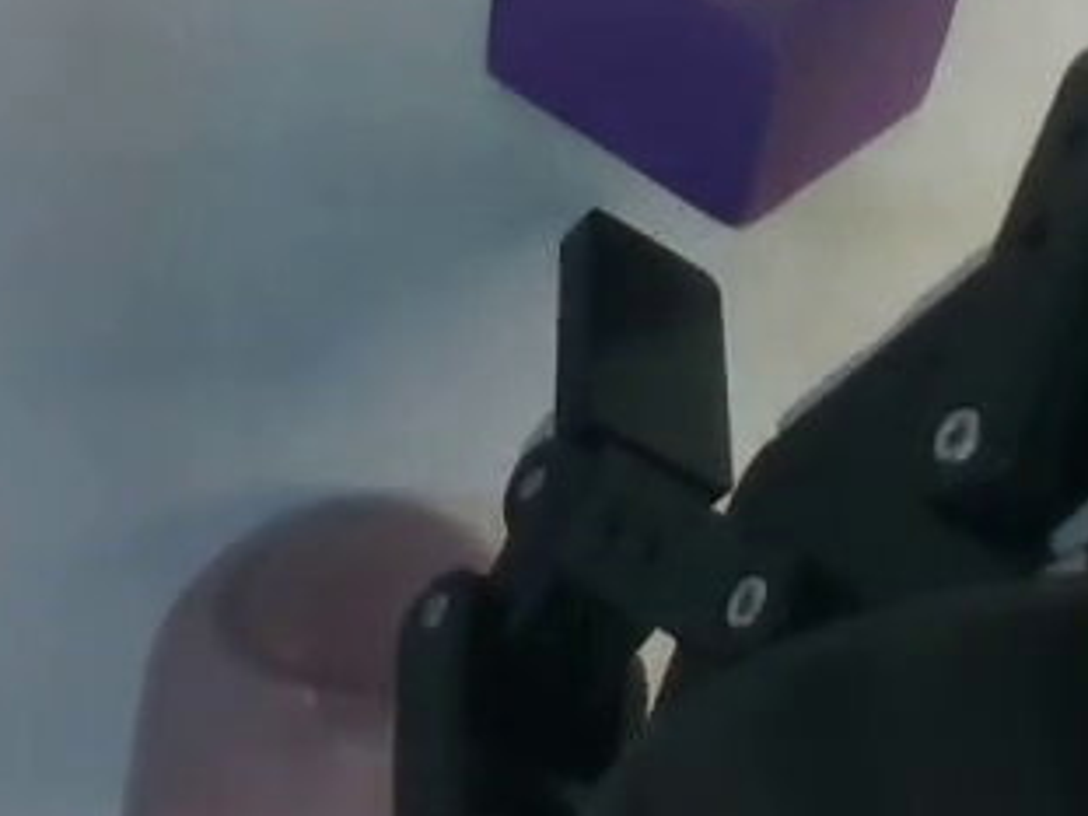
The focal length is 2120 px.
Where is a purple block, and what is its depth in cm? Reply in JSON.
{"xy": [729, 43], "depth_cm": 23.8}
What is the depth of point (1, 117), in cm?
27.3
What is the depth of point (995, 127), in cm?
28.3
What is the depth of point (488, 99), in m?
0.275
